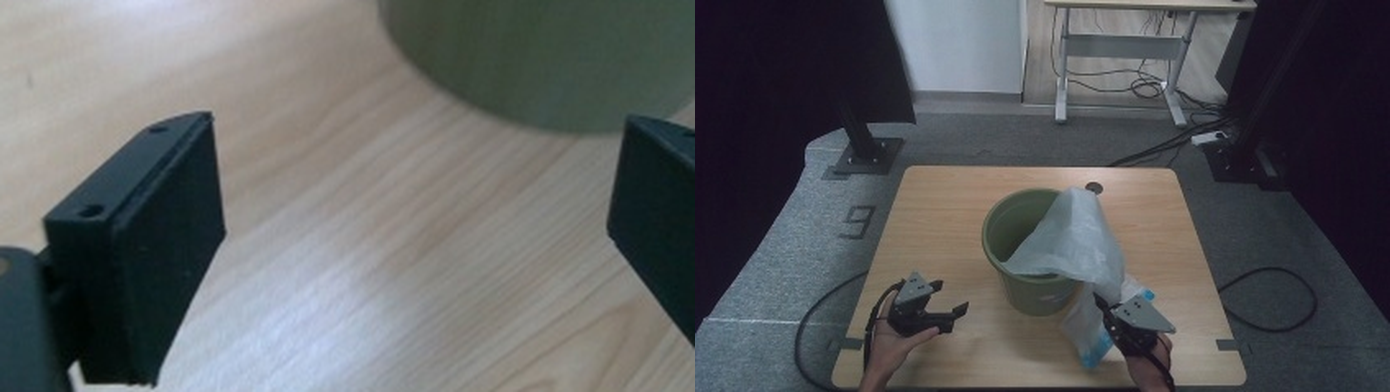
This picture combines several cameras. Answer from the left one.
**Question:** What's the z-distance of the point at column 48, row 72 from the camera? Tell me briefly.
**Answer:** Looks like 225 mm.

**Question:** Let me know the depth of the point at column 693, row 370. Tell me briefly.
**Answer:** 165 mm.

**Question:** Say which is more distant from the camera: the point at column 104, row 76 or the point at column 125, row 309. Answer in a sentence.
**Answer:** The point at column 104, row 76, it's more distant.

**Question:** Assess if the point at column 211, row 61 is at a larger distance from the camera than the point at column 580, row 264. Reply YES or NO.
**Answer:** YES

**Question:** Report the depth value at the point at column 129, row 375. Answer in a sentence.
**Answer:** The depth is 80 mm.

